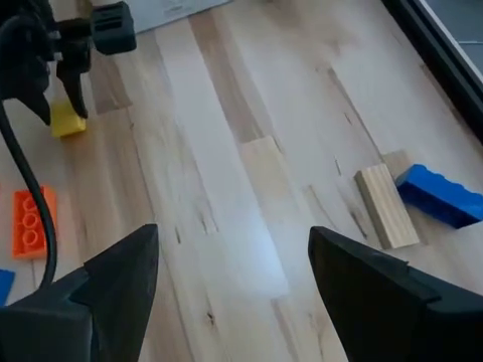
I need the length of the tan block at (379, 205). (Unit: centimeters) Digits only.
7.4

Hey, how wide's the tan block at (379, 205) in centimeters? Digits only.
2.8

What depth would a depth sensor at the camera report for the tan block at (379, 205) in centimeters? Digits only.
28.7

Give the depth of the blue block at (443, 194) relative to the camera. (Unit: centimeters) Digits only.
26.9

